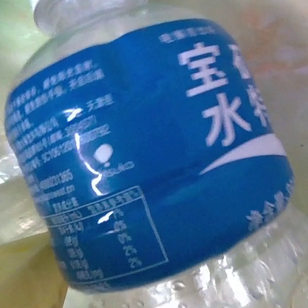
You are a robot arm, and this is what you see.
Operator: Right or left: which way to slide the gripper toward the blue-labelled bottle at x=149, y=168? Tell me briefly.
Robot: For alignment with the blue-labelled bottle at x=149, y=168, the direction of travel is left.
